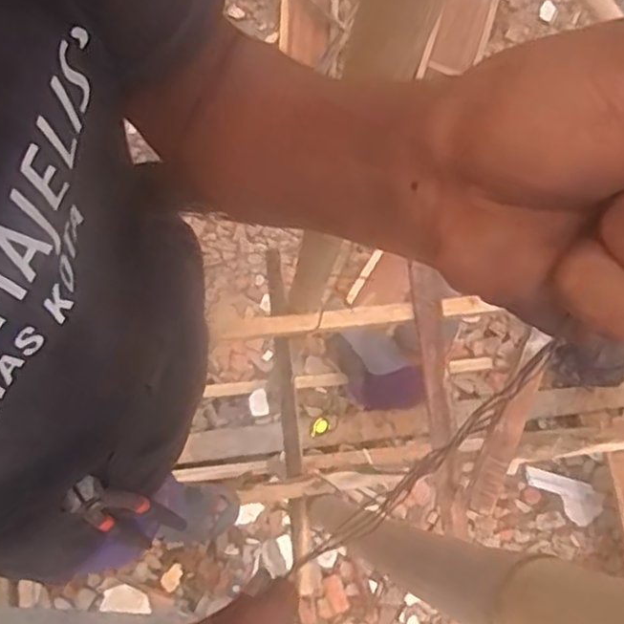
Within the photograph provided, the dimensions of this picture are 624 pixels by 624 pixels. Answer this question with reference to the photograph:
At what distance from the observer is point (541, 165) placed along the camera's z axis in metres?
0.167

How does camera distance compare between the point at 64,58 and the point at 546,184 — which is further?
the point at 64,58

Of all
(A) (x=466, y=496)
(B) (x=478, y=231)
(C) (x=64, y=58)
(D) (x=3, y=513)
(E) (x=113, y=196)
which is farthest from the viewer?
(A) (x=466, y=496)

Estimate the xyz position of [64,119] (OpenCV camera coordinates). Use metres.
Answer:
(-0.098, -0.076, 0.281)

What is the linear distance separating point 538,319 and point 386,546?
59.6cm

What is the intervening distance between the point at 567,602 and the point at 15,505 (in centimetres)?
30.9

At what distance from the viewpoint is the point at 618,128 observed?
15.4 centimetres

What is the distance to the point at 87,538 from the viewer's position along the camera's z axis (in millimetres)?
545

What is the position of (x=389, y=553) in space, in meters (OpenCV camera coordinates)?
(0.080, 0.252, 0.745)

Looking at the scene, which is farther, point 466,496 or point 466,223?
point 466,496

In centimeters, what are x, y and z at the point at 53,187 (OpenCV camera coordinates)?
(-10.3, -5.0, 28.3)

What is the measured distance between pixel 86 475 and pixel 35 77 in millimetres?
294

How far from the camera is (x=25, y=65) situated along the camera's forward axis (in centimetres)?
24.8

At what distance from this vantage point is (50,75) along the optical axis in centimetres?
26.4

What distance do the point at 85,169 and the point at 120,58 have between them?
0.168 feet

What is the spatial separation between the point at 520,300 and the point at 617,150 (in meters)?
0.050

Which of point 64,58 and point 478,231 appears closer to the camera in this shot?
point 478,231

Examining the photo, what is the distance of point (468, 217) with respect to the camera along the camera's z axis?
0.194 meters

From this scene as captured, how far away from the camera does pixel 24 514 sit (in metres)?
0.426

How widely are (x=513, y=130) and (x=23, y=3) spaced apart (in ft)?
0.569

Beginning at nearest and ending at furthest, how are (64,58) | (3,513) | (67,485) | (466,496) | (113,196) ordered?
(64,58)
(113,196)
(3,513)
(67,485)
(466,496)

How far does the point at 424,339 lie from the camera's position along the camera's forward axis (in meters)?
1.536

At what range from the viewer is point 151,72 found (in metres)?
0.342
